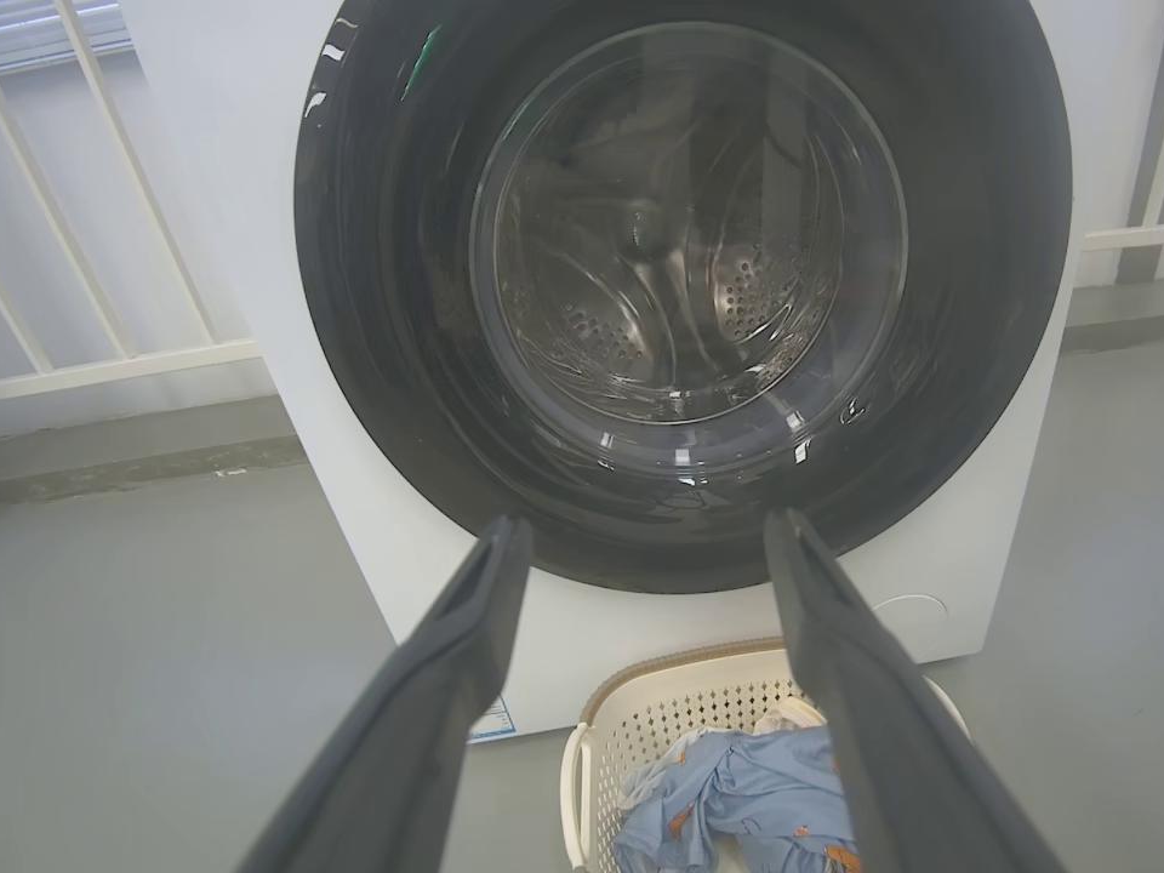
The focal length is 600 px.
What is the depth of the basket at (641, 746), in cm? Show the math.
True span ~ 21.7 cm
Edge pixels: (561, 823), (755, 640)
Span in the image = sqrt((755 - 561)**2 + (823 - 640)**2) = 267 px
Distance = focal length * true span / span in the image = 600 * 21.7 / 267 = 48.8 cm
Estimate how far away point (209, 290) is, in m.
1.033
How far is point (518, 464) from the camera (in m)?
0.436
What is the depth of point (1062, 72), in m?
0.367
